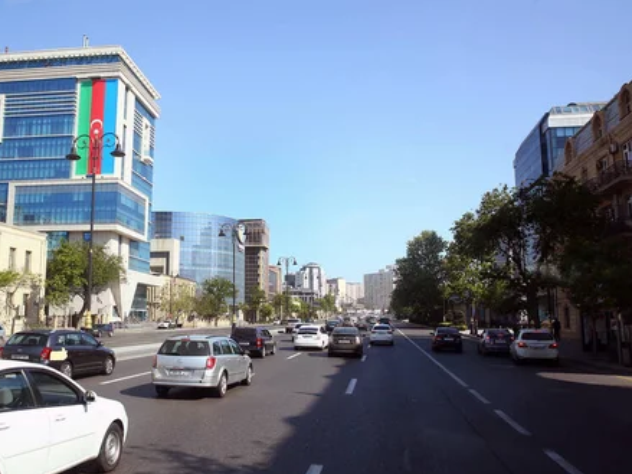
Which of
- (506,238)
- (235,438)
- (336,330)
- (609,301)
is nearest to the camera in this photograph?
(235,438)

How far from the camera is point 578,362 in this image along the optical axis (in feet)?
86.6

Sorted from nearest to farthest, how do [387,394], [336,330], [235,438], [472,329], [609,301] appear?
[235,438]
[387,394]
[609,301]
[336,330]
[472,329]

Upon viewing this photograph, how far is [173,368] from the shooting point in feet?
43.0

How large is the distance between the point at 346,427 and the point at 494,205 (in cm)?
3737

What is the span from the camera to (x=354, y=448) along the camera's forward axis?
8.38m

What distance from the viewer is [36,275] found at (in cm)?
5483

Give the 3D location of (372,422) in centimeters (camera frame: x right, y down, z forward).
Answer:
(105, 353, 1060)

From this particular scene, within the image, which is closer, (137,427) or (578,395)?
(137,427)

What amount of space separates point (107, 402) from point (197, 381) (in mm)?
6219

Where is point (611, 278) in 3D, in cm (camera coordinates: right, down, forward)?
(1185, 170, 2342)

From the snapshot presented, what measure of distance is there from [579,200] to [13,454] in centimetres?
3275

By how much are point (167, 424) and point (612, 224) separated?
30.6m

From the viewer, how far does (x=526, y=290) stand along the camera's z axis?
37721mm

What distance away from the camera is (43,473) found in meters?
5.39

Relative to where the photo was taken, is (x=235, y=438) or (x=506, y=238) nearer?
(x=235, y=438)

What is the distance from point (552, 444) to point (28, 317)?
59.3 metres

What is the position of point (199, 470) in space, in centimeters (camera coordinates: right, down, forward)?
(-149, 296, 690)

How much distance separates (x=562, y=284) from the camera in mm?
28270

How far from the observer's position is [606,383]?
714 inches

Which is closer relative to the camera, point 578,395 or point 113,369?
point 578,395

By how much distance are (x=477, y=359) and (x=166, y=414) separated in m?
21.0

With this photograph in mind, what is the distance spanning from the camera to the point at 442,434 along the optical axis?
31.7 ft
